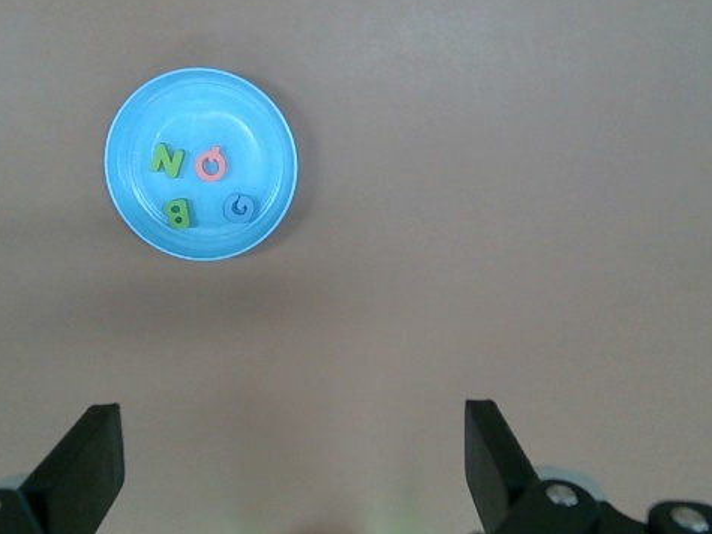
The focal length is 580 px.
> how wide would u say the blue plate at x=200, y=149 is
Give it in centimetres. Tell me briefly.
Around 19.8 cm, I'd say.
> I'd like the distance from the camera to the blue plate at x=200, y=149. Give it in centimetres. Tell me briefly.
61.1 cm, roughly.
